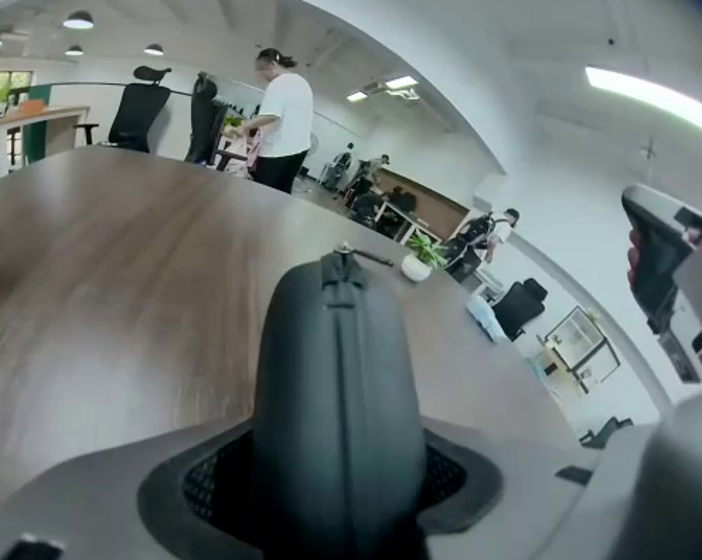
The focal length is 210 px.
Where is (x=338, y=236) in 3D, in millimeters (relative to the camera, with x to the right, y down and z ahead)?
(-23, -88, 432)

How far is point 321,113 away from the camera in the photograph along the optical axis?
17.413 ft

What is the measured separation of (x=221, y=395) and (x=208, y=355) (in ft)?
0.090

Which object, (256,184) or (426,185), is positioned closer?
(256,184)

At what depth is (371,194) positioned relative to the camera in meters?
4.528

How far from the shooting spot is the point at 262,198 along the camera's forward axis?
1.324 feet

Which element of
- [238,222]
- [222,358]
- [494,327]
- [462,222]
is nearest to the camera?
[222,358]

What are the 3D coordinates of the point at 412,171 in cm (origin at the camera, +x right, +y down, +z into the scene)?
(143.8, -250.4, 474.3)

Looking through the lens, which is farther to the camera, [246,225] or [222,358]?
[246,225]

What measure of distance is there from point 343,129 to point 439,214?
3971mm

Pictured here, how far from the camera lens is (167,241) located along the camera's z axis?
0.541 ft

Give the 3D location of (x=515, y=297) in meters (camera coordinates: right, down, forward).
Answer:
(2.081, 0.162, 2.394)

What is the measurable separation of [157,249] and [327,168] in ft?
22.768

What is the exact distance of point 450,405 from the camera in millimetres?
188

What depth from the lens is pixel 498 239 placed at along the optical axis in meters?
2.191

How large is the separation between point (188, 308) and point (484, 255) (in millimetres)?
2832

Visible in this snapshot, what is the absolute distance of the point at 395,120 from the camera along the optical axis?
5.536m

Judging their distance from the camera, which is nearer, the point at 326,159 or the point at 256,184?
the point at 256,184

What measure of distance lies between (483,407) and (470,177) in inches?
168.94

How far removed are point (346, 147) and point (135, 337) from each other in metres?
7.164

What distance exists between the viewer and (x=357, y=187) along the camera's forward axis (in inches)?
217.13

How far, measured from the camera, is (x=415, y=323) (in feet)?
0.965

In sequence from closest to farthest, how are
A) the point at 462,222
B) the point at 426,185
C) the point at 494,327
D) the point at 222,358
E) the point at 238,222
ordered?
the point at 222,358 < the point at 238,222 < the point at 494,327 < the point at 462,222 < the point at 426,185
